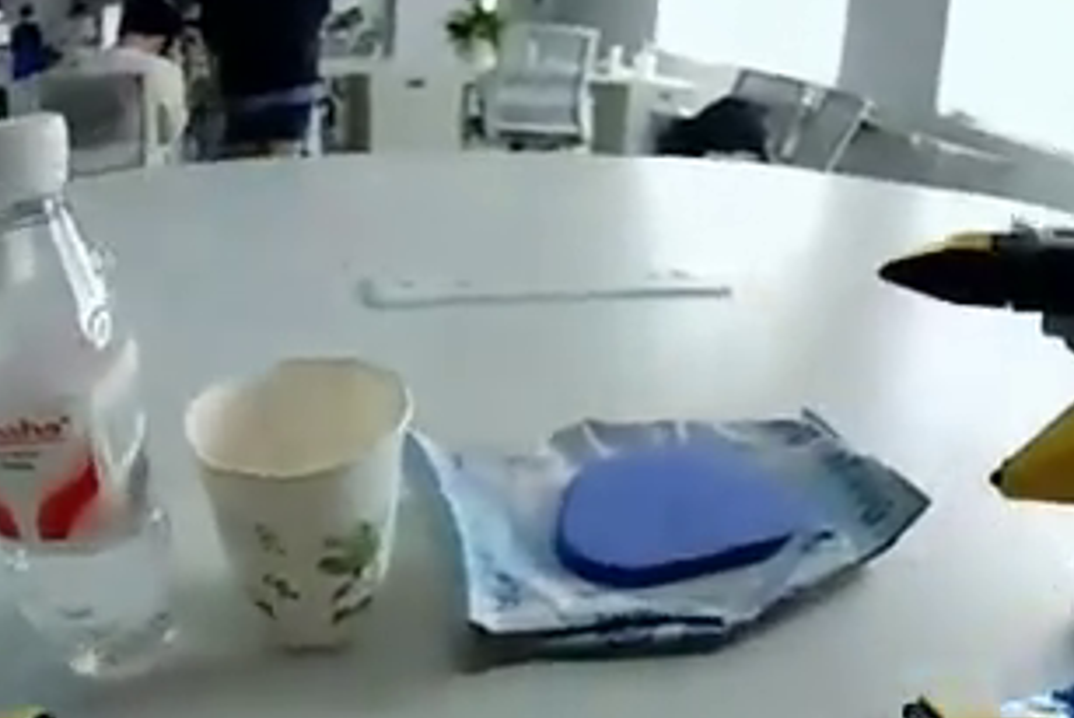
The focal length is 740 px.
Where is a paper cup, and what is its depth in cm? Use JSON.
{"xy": [295, 443], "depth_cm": 25.5}
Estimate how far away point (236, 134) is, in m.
2.445
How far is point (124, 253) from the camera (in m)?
0.619
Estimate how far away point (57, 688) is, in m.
0.214
